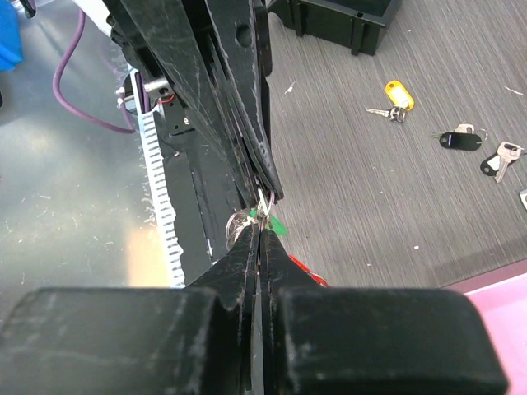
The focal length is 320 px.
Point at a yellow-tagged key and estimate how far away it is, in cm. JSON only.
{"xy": [398, 94], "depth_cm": 43.6}
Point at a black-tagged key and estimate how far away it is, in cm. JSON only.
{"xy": [464, 141], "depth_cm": 40.7}
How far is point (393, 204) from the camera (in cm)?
41.3
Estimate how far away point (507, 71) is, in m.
0.42
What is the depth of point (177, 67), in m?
0.14
